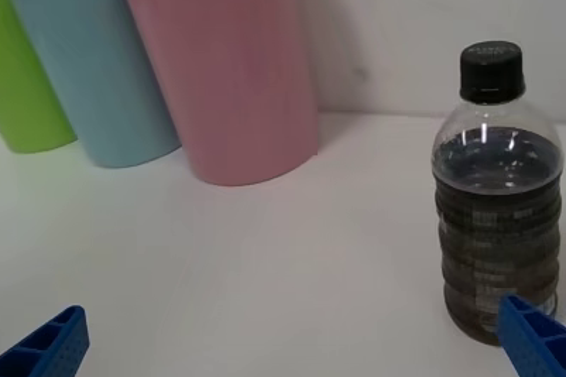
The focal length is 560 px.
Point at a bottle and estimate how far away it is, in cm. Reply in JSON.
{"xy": [496, 198], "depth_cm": 28.4}
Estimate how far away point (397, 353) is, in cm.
35.2
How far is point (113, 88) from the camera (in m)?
0.597
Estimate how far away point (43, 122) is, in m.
0.715
